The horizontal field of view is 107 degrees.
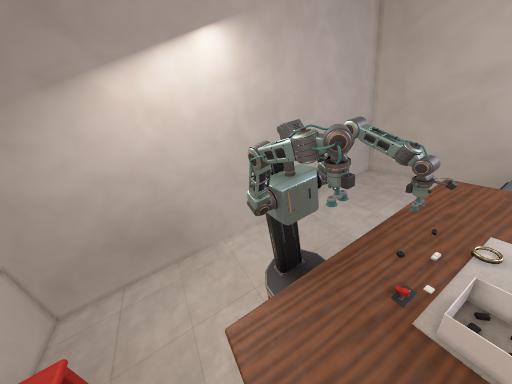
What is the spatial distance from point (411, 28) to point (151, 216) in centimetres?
388.7

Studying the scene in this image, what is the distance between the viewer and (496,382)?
0.53m

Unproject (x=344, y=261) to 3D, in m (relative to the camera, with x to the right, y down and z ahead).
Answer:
(0.461, 0.362, 0.983)

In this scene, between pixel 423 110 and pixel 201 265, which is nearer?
pixel 201 265

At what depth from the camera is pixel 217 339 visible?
1.45 metres

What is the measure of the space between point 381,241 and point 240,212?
1.73m

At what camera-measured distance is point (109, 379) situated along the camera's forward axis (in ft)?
4.44

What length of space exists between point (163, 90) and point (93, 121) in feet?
2.06

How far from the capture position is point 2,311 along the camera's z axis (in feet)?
4.78

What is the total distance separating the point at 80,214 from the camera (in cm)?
170.6

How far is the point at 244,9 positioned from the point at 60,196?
2396 millimetres

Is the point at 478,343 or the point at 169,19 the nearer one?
the point at 478,343

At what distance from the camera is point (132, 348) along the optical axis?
1.51 meters

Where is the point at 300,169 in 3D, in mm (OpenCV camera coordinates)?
(271, -137, 1149)

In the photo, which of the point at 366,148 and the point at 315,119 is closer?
the point at 315,119

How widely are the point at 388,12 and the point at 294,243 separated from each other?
10.964ft

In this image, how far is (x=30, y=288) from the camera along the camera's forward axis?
169.6 centimetres

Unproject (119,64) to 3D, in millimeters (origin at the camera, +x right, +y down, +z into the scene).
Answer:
(-1108, -1035, 1531)

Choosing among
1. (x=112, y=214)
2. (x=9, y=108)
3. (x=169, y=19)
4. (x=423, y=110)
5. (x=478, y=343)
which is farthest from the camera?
(x=423, y=110)

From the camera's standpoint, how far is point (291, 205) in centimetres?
107.4

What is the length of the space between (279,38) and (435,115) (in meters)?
2.26

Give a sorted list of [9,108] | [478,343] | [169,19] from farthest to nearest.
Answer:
[169,19] → [9,108] → [478,343]

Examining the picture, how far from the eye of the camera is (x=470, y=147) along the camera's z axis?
2.32 metres
